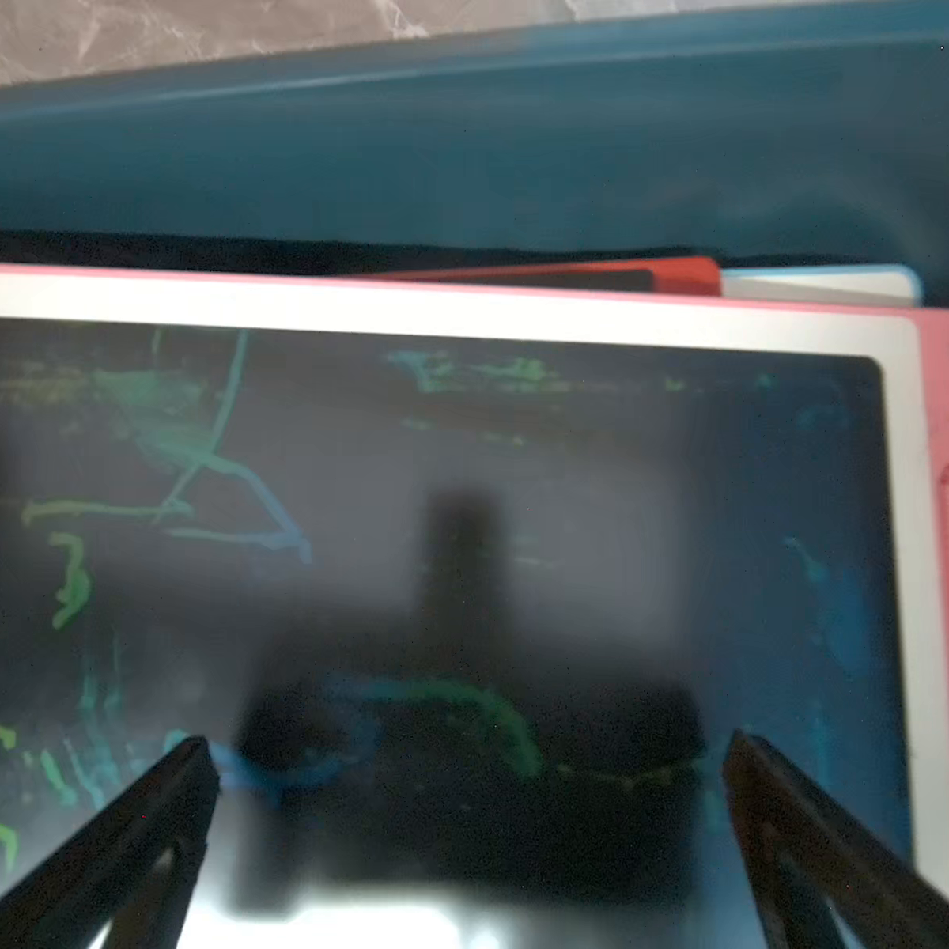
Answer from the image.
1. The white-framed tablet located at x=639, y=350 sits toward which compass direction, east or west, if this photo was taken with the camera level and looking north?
east
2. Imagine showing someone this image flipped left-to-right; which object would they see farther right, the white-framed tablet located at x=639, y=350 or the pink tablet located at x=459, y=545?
the pink tablet
